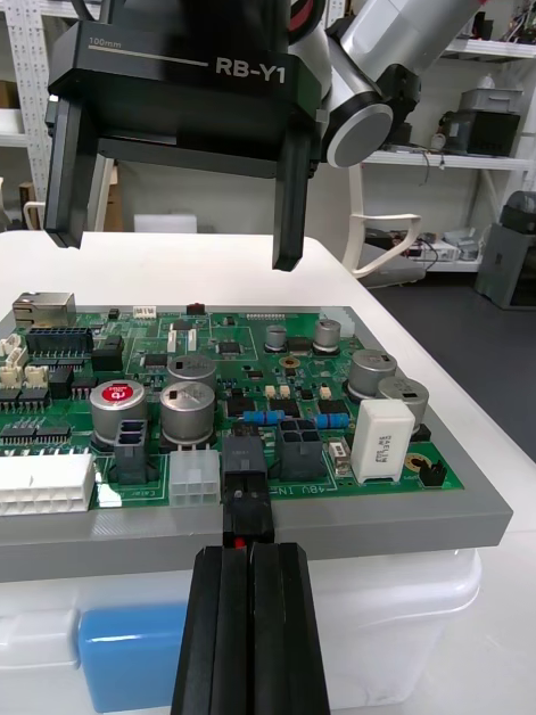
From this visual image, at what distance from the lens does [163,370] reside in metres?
0.194

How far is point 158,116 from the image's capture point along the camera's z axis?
0.640 ft

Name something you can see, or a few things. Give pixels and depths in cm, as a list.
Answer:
- white connector [194, 484]: 12.4 cm
- white block [382, 442]: 13.4 cm

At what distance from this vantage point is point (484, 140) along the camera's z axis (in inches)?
112.04

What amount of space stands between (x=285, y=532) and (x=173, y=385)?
62mm

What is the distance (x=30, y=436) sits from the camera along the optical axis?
0.485 feet

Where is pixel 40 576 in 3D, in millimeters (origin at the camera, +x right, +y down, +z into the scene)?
(-62, 60, 120)

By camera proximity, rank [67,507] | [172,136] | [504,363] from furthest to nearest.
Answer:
[504,363]
[172,136]
[67,507]

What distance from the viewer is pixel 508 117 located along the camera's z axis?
2789mm

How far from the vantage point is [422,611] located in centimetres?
16.9

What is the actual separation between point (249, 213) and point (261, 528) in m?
3.017

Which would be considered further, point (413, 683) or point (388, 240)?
point (388, 240)

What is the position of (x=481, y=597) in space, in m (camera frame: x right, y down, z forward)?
(0.134, 0.150, 0.277)

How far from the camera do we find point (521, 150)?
114.43 inches

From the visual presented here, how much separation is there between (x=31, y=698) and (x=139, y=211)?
2.996 meters

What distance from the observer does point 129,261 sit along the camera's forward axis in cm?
82.5

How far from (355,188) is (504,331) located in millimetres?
1626

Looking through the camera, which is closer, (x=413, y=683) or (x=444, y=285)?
(x=413, y=683)
